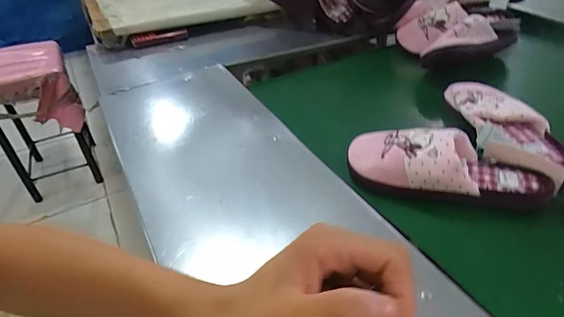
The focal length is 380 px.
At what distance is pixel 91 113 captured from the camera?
2.116m

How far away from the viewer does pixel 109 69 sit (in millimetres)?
823

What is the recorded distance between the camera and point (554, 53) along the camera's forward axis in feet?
2.856

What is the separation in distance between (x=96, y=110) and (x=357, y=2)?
1.753m

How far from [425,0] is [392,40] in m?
0.113

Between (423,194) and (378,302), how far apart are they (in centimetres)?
30.0

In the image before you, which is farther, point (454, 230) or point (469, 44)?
point (469, 44)

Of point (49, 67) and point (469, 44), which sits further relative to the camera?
point (49, 67)

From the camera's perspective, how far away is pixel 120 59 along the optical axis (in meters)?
0.850

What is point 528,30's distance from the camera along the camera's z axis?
0.832 metres

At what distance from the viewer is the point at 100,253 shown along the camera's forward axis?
0.309m

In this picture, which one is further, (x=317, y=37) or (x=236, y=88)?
(x=317, y=37)

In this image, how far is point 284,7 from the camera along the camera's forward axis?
96.8 cm

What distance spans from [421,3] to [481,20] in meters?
0.167

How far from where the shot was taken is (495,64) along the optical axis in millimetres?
739

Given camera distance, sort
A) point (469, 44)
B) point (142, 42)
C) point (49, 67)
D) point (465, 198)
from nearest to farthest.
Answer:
point (465, 198)
point (469, 44)
point (142, 42)
point (49, 67)

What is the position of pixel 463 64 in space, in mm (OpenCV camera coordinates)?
(366, -189, 738)

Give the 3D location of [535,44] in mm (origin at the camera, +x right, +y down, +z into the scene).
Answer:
(606, -273, 864)

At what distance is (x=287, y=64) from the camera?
89.6 cm

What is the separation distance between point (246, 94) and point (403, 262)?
533 mm

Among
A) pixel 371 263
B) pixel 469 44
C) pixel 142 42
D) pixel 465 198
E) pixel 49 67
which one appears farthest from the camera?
pixel 49 67

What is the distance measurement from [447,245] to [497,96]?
290 millimetres

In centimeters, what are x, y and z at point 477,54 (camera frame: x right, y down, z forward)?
(38.9, -20.7, 72.6)
